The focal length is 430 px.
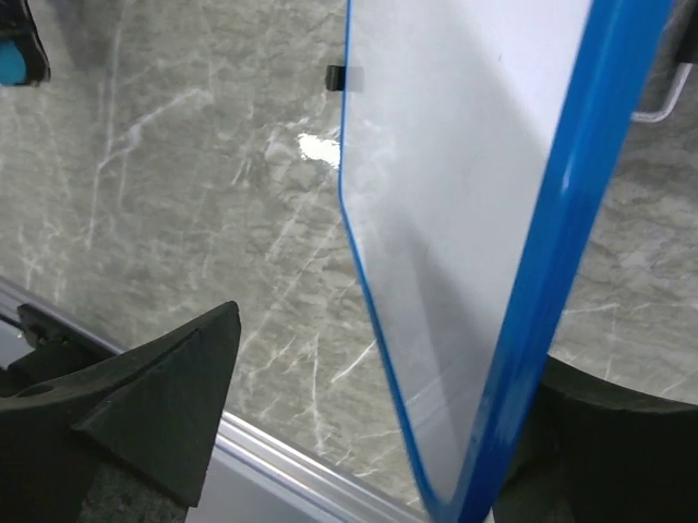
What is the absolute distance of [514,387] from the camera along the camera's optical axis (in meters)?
0.064

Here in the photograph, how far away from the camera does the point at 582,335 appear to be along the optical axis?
0.846 ft

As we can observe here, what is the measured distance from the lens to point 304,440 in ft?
1.380

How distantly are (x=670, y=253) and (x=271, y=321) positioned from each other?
0.940 feet

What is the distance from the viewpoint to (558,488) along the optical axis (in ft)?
0.226

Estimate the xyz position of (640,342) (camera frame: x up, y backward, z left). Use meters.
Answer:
(-0.048, -0.245, -0.164)

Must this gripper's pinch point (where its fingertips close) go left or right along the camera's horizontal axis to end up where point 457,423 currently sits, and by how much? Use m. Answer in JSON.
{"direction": "right", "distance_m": 0.024}

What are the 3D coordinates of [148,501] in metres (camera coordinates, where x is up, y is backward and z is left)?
(-0.050, -0.087, 0.043)

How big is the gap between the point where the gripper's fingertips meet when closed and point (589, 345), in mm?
186

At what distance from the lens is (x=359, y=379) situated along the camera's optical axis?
13.90 inches

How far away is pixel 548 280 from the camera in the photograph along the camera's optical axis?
0.181ft

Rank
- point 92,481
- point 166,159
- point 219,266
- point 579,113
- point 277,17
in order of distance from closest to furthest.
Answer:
point 579,113
point 92,481
point 277,17
point 166,159
point 219,266

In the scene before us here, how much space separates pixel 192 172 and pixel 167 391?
0.277m

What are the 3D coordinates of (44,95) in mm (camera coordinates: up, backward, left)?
(145, -375, 278)

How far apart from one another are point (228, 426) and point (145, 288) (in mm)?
175

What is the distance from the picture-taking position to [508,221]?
6.5 centimetres

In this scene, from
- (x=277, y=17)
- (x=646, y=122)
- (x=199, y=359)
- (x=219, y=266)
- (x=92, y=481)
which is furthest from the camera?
(x=219, y=266)

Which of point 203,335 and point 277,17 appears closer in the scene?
point 203,335

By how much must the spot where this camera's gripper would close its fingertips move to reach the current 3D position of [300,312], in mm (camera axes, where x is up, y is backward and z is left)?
(-25, -201, 41)

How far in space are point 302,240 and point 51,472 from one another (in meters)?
0.262

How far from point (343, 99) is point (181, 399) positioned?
0.665ft

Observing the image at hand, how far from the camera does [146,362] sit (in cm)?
9.1

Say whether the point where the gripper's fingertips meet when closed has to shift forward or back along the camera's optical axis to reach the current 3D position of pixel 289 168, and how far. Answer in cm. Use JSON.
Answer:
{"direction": "forward", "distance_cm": 14.8}

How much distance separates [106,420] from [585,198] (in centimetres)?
8.1

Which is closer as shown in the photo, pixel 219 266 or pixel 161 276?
pixel 219 266

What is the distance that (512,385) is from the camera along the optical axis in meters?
0.064
